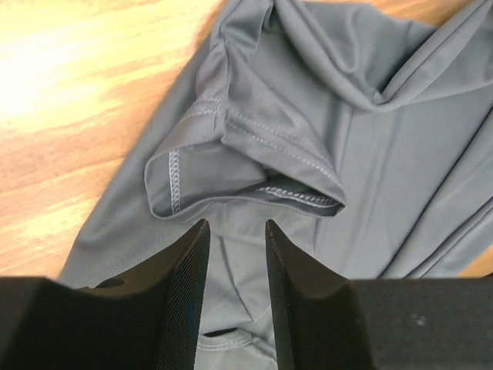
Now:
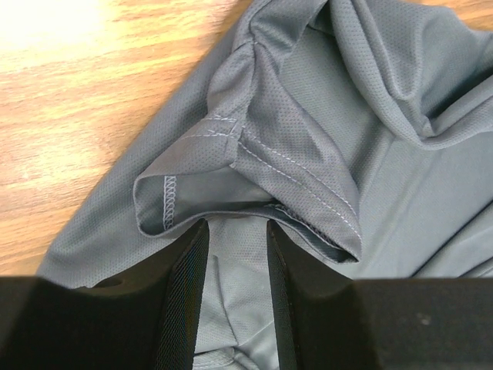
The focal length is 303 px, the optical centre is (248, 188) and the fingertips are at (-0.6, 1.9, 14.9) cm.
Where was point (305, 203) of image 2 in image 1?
[288, 162]
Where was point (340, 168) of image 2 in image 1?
[311, 132]
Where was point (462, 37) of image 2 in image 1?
[386, 24]
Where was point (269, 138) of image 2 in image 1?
[248, 112]
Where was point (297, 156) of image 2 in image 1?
[274, 125]
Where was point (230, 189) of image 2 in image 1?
[225, 167]
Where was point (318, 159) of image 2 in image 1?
[291, 126]
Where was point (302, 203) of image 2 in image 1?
[286, 163]
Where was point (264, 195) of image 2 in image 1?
[254, 170]
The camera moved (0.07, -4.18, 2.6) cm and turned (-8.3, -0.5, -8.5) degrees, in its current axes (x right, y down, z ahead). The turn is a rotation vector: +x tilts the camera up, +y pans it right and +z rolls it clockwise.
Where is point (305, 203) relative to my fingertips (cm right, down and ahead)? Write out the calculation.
In image 1: (288, 162)
Lens distortion: small
With the camera's turn undone = (288, 162) rotated by (8.3, 0.5, 8.5) degrees = (298, 124)
Shift in y = 124 − 203 = -79 px
Pixels from centre = 124 − 188 = -64 px
Depth = (focal length × move down − pixels from centre × move ahead) / shift = (303 × (-4.18) − (-64) × 2.6) / (-79) = (-1266.54 − (-166.4)) / (-79) = -1100.14 / (-79) = 13.9 cm
Right of the camera = (x − centre x) × depth / focal length = (305 − 248) × 13.9 / 303 = 2.6 cm
Down from the camera = (y − centre y) × depth / focal length = (203 − 188) × 13.9 / 303 = 0.7 cm
From the fingertips = (right, down, depth) − fingertips = (2.6, 0.7, 13.9) − (-0.6, 1.9, 14.9) = (3.2, -1.2, -1.0) cm
If I closed now, would that point be between the fingertips? maybe
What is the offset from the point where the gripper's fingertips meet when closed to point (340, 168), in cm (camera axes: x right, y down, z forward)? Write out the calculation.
In image 1: (311, 132)
Lens distortion: small
With the camera's turn undone = (311, 132) rotated by (8.3, 0.5, 8.5) degrees = (327, 96)
Shift in y = 96 − 168 = -72 px
Pixels from centre = 96 − 188 = -92 px
Depth = (focal length × move down − pixels from centre × move ahead) / shift = (303 × (-4.18) − (-92) × 2.6) / (-72) = (-1266.54 − (-239.2)) / (-72) = -1027.34 / (-72) = 14.3 cm
Right of the camera = (x − centre x) × depth / focal length = (340 − 248) × 14.3 / 303 = 4.3 cm
Down from the camera = (y − centre y) × depth / focal length = (168 − 188) × 14.3 / 303 = -0.9 cm
From the fingertips = (right, down, depth) − fingertips = (4.3, -0.9, 14.3) − (-0.6, 1.9, 14.9) = (4.9, -2.8, -0.6) cm
If I closed now, would that point be between the fingertips? no
